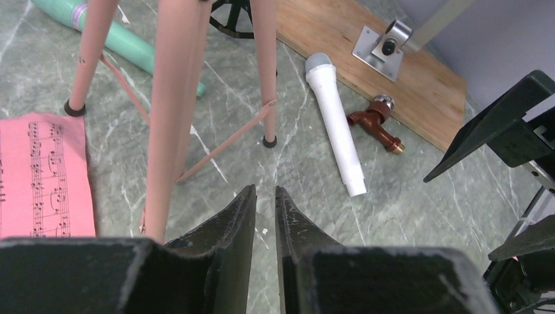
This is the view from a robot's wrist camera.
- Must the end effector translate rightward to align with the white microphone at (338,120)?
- yep
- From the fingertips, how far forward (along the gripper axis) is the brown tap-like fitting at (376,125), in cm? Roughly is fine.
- Along where the gripper points, the separation between its tips and the brown tap-like fitting at (376,125) is 26cm.
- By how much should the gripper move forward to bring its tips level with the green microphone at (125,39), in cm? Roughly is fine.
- Counting only the direction the gripper points, the green microphone at (125,39) is ahead of the jaw tips by 26cm.
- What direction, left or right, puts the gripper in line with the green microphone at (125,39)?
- Relative to the end effector, the green microphone at (125,39) falls on the left.
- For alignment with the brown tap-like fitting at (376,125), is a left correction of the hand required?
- nope
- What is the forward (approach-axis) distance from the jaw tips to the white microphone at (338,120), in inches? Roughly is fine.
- Only counting the approach direction, the white microphone at (338,120) is forward of the fingertip plane by 9in.
